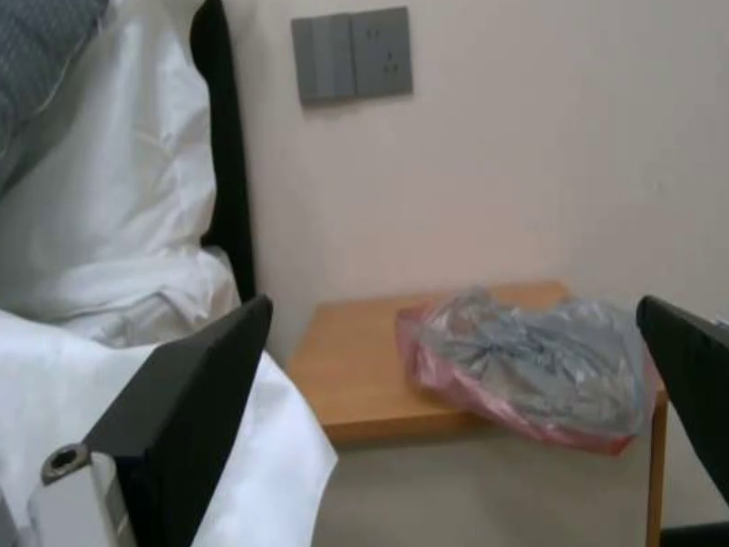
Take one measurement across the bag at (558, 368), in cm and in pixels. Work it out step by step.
True size ≈ 23.1 cm
Opposite edges: (396, 338), (653, 387)
Apparent size = √((653 - 396)² + (387 - 338)²) = 262 px
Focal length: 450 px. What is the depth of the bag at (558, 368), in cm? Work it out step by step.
Depth = focal length · true size / apparent size = 450 · 23.1 / 262 = 39.7 cm
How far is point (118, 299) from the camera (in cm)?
42.3
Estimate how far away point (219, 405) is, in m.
0.095
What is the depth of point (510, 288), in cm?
70.4
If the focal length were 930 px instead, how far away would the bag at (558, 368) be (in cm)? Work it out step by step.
Depth = focal length · true size / apparent size = 930 · 23.1 / 262 = 82.0 cm
